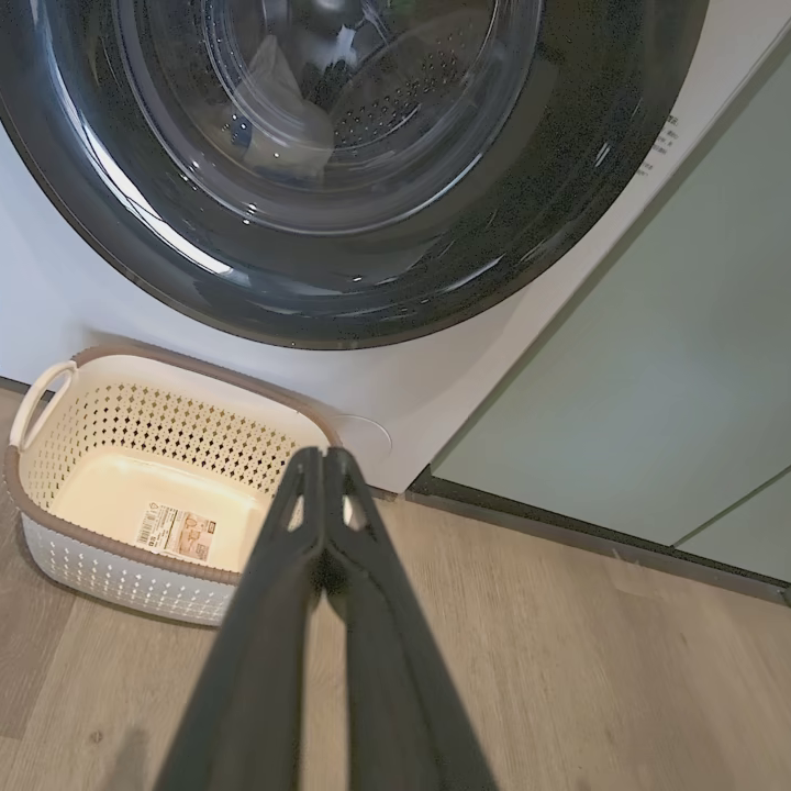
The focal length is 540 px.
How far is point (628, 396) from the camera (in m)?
0.589
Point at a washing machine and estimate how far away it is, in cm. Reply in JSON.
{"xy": [305, 190], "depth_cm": 45.8}
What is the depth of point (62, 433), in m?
0.553
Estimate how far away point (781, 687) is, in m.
0.789
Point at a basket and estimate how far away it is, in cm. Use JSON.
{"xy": [158, 443], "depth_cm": 64.4}
